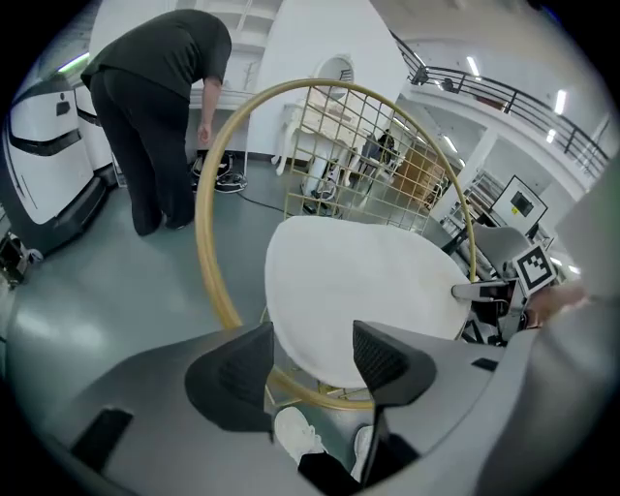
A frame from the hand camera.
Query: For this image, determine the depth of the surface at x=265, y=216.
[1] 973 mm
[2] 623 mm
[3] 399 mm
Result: [1]
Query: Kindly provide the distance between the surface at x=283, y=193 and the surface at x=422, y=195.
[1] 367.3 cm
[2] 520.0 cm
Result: [1]
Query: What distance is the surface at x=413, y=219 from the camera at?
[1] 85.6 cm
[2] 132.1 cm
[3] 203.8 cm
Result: [3]
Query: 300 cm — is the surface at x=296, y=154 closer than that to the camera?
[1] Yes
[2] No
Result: [1]
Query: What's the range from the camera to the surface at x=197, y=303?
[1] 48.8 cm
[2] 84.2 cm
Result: [1]
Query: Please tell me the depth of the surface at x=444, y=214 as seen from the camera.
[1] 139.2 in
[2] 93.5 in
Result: [2]
